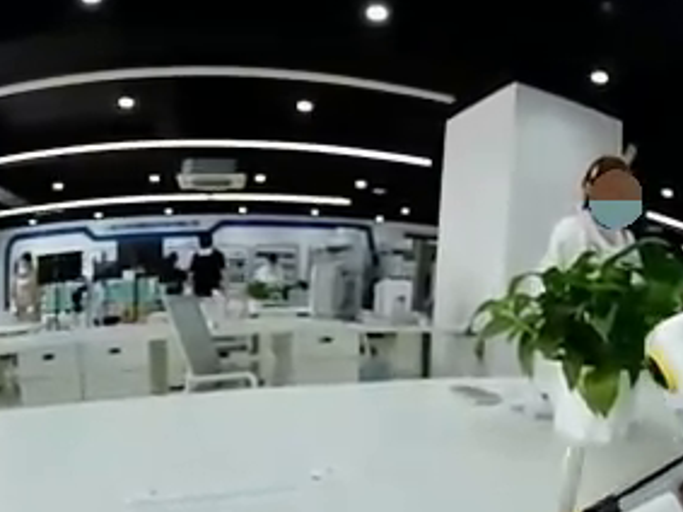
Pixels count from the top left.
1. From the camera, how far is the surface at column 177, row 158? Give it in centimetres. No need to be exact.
roughly 549 centimetres
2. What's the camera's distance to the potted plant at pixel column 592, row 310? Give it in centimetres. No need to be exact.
roughly 66 centimetres
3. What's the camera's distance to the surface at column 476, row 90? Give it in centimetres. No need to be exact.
roughly 376 centimetres
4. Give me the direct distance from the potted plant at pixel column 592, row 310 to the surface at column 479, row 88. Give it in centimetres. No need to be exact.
roughly 342 centimetres
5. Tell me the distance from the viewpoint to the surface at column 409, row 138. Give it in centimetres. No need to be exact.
roughly 525 centimetres
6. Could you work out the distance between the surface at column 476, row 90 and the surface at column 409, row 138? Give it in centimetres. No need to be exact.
roughly 152 centimetres
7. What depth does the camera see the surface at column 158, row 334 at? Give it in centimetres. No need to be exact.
roughly 269 centimetres
